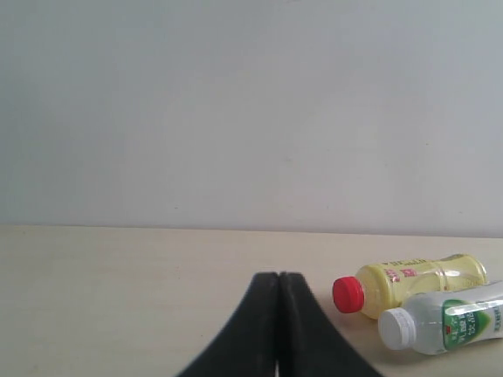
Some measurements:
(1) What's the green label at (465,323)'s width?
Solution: 0.041 meters
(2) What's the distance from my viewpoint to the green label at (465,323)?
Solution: 0.446 meters
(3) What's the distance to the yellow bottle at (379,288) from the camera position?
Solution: 0.489 meters
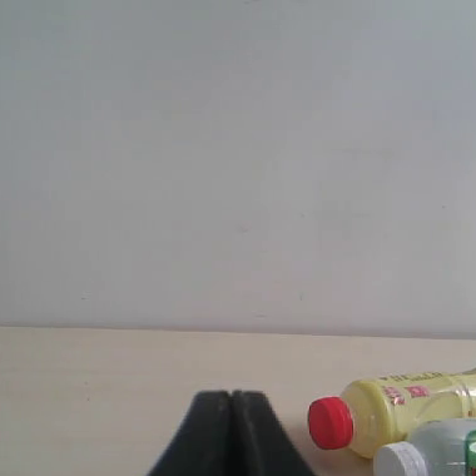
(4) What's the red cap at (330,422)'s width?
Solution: 0.038 meters
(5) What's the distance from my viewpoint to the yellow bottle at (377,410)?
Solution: 0.489 meters
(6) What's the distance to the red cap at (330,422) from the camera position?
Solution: 0.491 meters
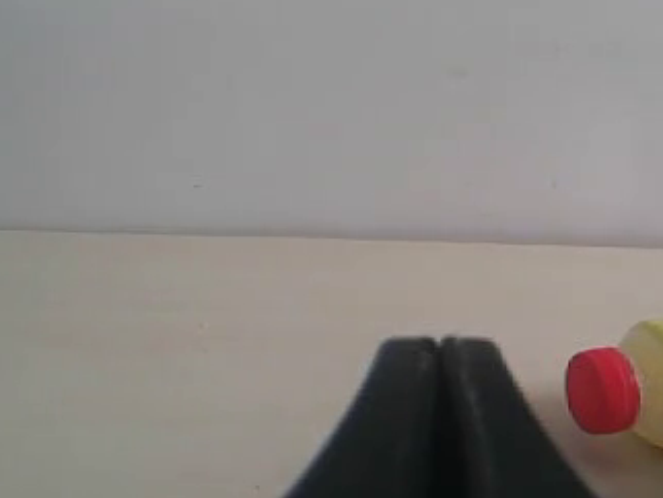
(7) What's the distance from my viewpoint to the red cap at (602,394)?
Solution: 0.491 meters
